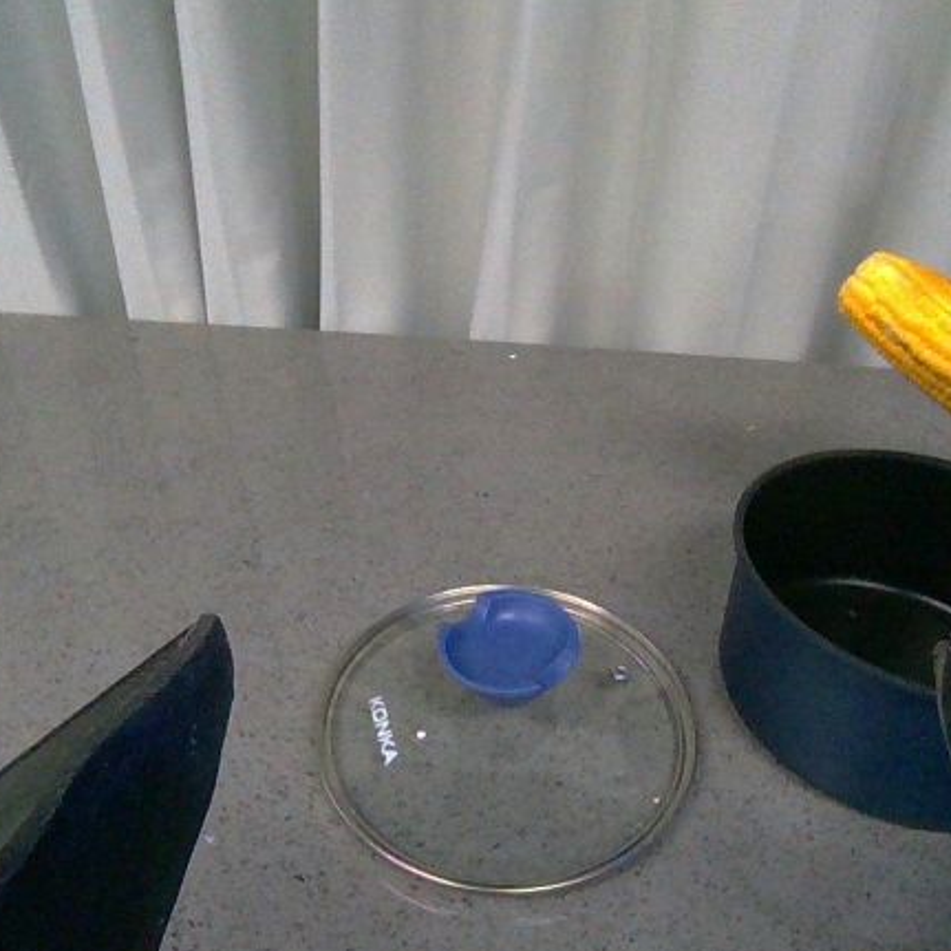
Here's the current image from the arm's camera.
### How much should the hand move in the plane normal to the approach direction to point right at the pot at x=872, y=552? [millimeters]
The gripper should go 194 millimeters to the right and 205 millimeters down.

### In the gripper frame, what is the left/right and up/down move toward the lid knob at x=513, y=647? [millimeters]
1 millimeter to the left / 186 millimeters down.

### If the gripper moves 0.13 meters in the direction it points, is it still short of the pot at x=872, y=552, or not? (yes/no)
Yes.

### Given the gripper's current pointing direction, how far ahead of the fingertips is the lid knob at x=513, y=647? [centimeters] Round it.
About 21 centimeters.

